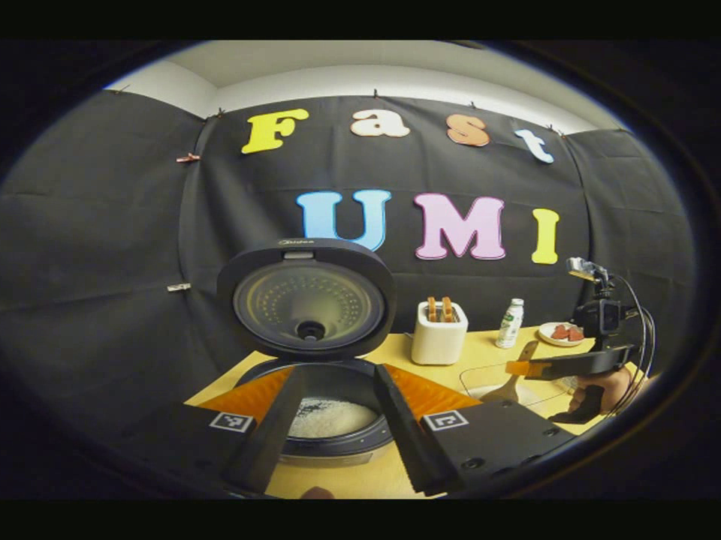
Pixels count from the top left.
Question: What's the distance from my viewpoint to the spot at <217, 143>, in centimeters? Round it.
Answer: about 74 centimeters

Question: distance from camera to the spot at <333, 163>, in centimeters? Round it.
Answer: about 78 centimeters

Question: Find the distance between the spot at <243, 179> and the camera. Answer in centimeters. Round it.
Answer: about 78 centimeters

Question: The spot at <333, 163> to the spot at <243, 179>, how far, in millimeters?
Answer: about 350 millimeters

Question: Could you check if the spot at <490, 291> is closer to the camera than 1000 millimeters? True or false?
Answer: true

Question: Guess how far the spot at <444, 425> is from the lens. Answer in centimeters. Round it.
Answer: about 7 centimeters

